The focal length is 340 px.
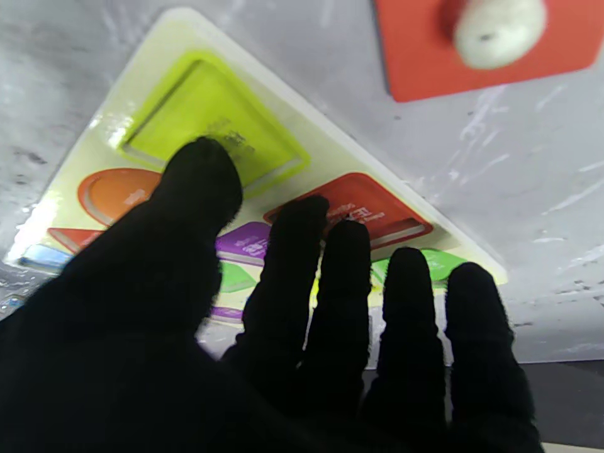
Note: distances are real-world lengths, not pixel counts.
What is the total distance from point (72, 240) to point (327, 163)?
145mm

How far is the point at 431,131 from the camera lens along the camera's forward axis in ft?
0.318

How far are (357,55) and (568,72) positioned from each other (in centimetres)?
4.8

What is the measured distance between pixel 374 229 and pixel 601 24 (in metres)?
0.087

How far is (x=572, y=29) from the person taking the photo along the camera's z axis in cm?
6.8

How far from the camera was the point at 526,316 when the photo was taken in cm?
24.1

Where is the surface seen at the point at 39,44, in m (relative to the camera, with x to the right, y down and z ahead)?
(-0.063, -0.044, 0.079)

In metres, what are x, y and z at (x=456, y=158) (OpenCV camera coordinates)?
(0.047, -0.021, 0.106)

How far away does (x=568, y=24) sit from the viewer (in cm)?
6.7

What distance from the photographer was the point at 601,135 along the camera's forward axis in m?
0.095

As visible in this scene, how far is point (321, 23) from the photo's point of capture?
7.1cm

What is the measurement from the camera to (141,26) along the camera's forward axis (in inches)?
2.89

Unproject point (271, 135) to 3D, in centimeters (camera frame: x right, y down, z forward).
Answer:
(-0.9, -2.6, 9.8)

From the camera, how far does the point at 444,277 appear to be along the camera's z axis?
17.7cm

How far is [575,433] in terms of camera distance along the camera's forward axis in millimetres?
333

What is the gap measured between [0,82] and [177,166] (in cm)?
5.3

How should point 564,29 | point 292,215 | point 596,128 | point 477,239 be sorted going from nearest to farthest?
point 564,29
point 596,128
point 292,215
point 477,239

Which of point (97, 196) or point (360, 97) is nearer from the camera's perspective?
point (360, 97)

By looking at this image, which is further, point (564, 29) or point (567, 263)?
point (567, 263)

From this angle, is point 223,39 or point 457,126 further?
point 457,126

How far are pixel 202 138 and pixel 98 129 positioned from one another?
0.033 m

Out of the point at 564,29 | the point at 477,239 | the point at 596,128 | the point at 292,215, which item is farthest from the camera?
the point at 477,239
